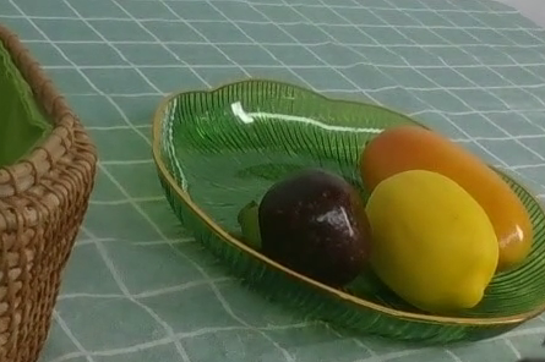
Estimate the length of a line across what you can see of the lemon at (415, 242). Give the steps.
True size ≈ 6.1 cm
Edge pixels: (373, 247), (495, 234)
Apparent size = √((495 - 373)² + (247 - 234)²) = 123 px
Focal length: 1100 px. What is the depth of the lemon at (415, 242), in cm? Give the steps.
Distance = focal length · true size / apparent size = 1100 · 6.1 / 123 = 54.6 cm
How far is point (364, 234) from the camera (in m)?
0.560
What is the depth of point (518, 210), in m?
0.615
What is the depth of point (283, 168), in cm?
67.0
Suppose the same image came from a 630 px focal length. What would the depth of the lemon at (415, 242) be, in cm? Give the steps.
Distance = focal length · true size / apparent size = 630 · 6.1 / 123 = 31.2 cm
